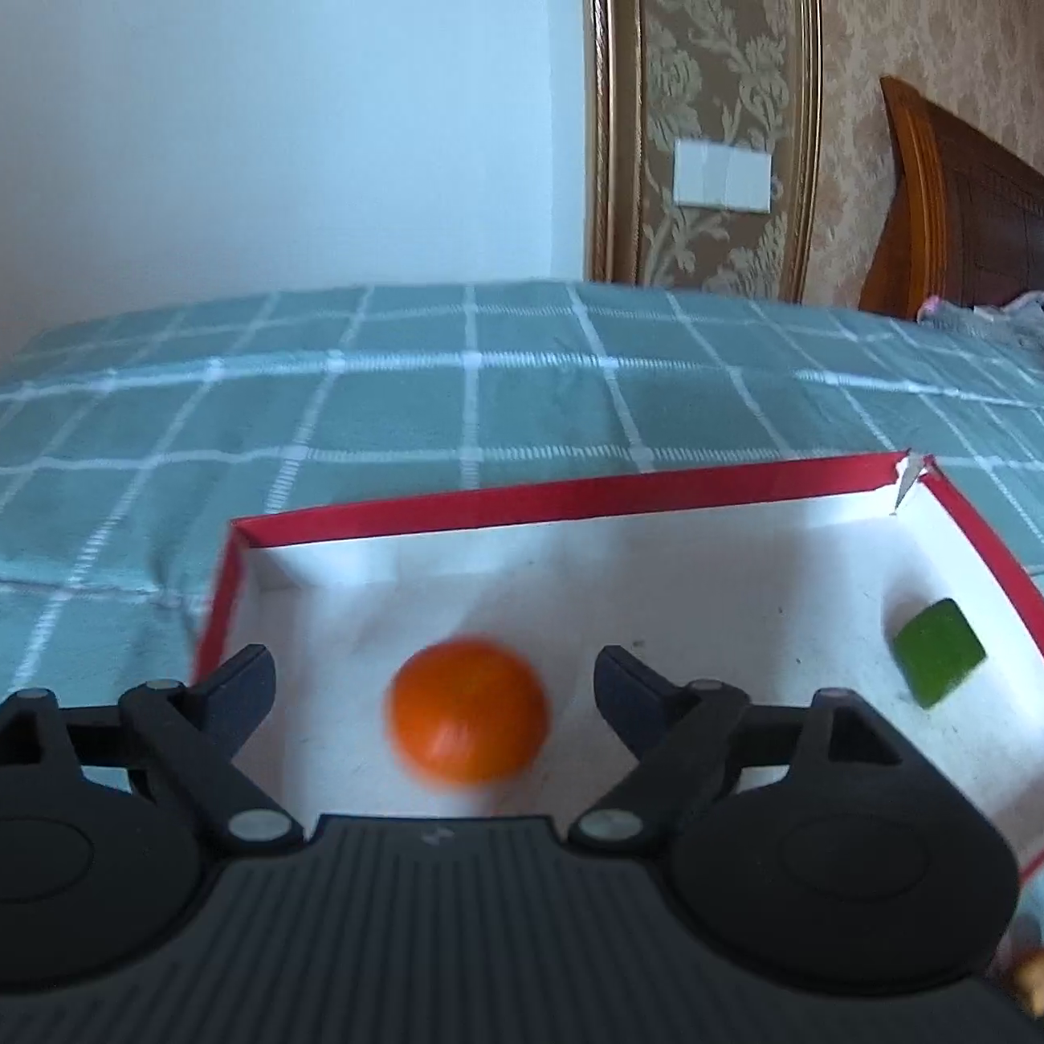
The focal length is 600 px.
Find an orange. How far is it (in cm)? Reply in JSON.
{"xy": [469, 711], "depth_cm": 14.7}
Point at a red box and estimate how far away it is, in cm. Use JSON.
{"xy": [565, 496], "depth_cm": 22.3}
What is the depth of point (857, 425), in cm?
31.6
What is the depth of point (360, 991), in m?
0.037
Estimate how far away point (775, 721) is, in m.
0.083
